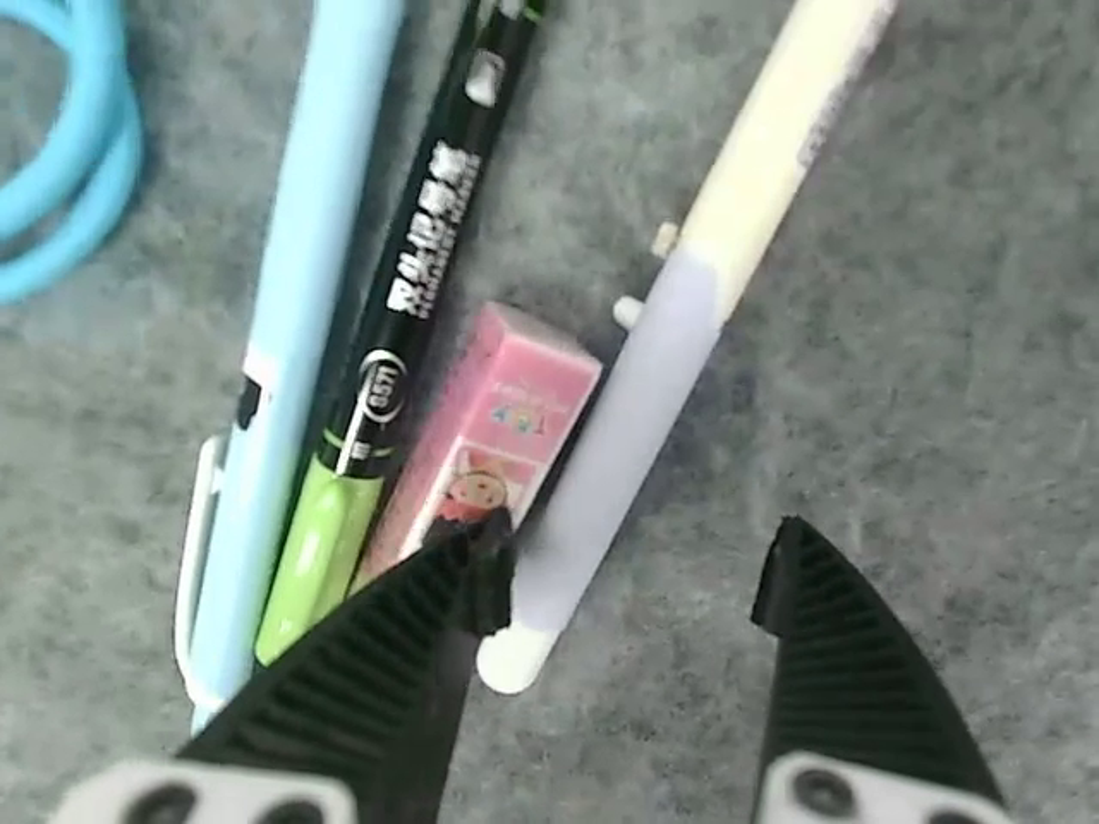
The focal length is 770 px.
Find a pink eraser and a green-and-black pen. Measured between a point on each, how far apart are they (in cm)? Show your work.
Pink eraser: at (521, 385), depth ~ 11.3 cm
Green-and-black pen: at (352, 459), depth ~ 12.0 cm
Offset in the image plane ~ 2.9 cm
Depth offset = 12.0 - 11.3 = 0.7 cm
Distance = sqrt(offset in the image plane**2 + depth offset**2) = sqrt(2.9**2 + 0.7**2) = 3.0 cm
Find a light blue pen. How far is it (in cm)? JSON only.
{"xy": [242, 496], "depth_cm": 12.6}
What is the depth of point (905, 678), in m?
0.090
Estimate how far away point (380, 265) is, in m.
0.114
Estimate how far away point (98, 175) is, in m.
0.112
